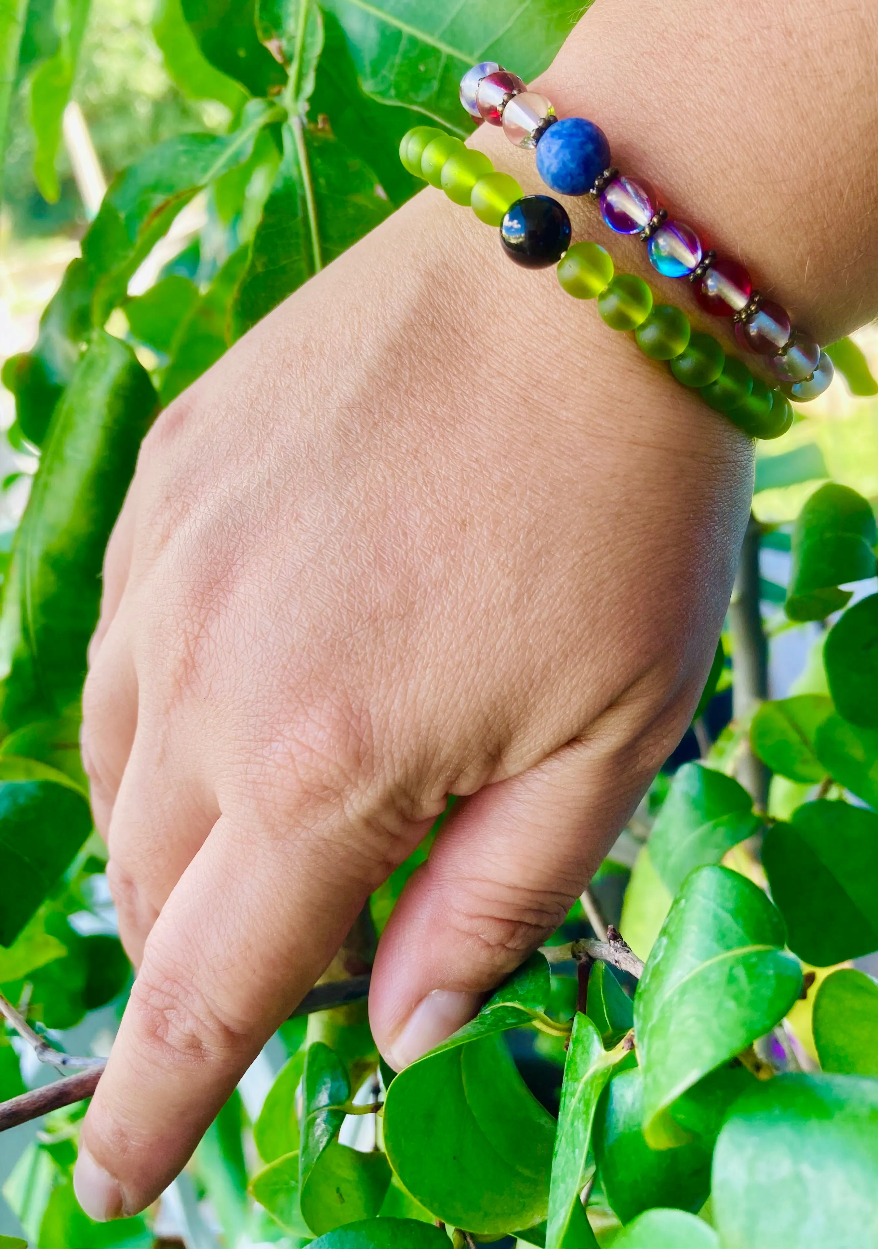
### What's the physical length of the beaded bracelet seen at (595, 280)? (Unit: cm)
6.9cm

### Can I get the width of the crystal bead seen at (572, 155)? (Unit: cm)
1.0cm

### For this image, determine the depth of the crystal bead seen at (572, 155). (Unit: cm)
19.5cm

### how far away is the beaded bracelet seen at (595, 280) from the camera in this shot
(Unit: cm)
19.9cm

